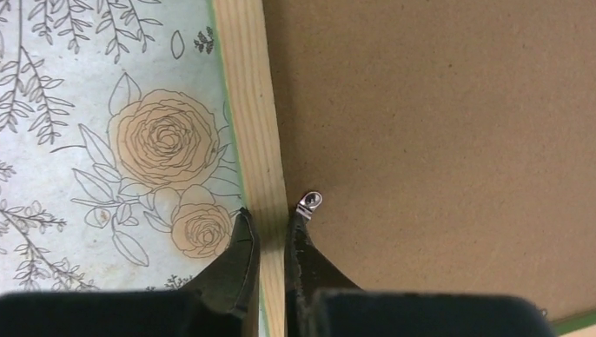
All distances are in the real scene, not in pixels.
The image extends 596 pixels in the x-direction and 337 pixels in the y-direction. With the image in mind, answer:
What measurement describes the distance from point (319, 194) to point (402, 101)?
0.05 m

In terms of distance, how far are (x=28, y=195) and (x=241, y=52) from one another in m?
0.10

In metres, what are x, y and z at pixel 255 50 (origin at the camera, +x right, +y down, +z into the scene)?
(-0.014, -0.039, 0.124)

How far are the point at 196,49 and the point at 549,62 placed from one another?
14.7cm

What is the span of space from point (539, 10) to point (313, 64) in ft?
0.32

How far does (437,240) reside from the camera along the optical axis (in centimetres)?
18.4

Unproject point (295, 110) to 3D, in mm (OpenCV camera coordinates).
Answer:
(-1, -22, 144)

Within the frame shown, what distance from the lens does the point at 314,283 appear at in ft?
0.26

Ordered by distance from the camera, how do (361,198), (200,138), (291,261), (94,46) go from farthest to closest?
1. (361,198)
2. (200,138)
3. (94,46)
4. (291,261)

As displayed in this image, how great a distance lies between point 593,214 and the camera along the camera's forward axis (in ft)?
0.68

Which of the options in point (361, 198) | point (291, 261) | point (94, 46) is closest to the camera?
point (291, 261)

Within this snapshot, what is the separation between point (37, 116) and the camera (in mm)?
125

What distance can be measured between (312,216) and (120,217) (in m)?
0.08

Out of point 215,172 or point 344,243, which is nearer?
point 215,172

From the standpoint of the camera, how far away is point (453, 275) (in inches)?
7.69

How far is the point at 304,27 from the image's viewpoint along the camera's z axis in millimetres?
135

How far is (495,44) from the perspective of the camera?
0.16m

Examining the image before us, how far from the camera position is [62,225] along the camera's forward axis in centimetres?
13.9

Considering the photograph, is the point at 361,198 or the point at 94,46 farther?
the point at 361,198

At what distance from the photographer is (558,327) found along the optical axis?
229mm

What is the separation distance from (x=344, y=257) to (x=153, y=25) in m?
0.12

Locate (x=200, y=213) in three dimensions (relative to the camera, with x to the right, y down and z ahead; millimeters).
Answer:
(-41, 19, 154)

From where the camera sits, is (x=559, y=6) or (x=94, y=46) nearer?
(x=94, y=46)
